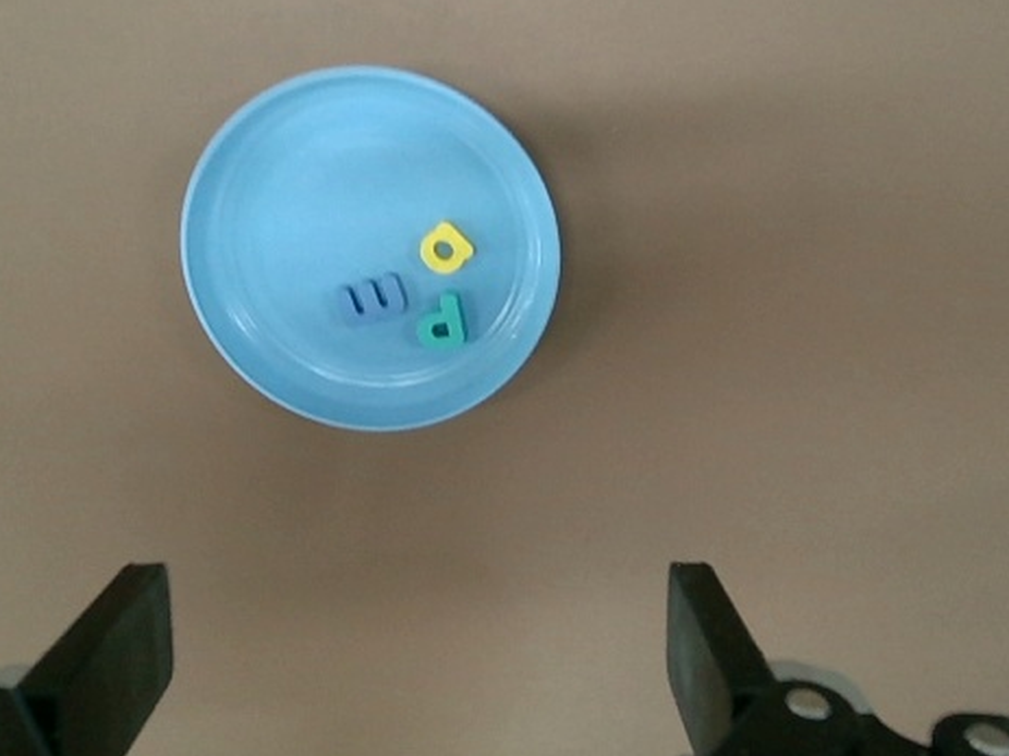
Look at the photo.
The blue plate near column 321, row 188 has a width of 19.7 centimeters.
